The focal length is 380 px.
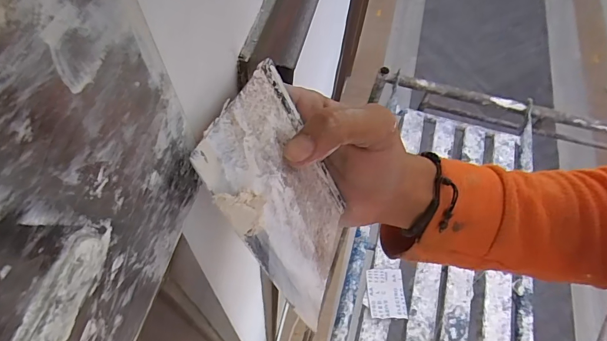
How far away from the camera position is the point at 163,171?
0.139 meters

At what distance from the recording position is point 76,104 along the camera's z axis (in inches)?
3.57

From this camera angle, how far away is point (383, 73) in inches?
58.57

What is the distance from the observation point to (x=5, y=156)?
0.074 metres

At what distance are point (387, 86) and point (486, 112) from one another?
0.389m

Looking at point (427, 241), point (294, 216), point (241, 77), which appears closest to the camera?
point (294, 216)

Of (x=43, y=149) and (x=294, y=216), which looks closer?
(x=43, y=149)

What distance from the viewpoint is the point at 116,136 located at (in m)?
0.109

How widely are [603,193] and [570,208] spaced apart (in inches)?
1.41

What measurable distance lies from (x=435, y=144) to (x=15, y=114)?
1380 millimetres

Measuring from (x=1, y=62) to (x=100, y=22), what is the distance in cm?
3.0

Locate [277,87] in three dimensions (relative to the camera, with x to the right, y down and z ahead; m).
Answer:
(-0.015, -0.046, 0.212)

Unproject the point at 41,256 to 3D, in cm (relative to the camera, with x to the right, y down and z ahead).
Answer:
(-6.3, 2.1, 8.7)

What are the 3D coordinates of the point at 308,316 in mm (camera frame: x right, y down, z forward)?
(2, 71, 184)

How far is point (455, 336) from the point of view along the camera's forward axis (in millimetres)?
1030

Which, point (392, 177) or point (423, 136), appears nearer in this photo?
point (392, 177)

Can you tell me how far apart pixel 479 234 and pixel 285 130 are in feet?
0.559

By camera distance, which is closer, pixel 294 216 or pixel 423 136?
pixel 294 216

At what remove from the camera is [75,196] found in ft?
0.313

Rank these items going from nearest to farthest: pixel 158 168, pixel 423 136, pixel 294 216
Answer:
pixel 158 168 → pixel 294 216 → pixel 423 136

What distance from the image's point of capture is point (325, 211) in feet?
0.776

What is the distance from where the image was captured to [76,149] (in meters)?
0.093
